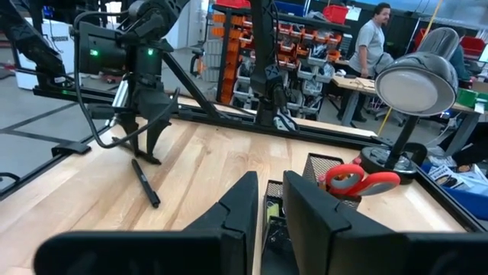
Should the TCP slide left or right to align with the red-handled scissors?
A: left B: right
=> B
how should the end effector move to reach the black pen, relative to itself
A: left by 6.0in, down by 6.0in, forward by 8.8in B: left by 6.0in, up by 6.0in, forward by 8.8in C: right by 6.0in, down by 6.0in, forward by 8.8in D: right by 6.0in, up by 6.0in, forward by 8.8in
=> A
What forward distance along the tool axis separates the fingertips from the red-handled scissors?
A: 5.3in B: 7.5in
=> A
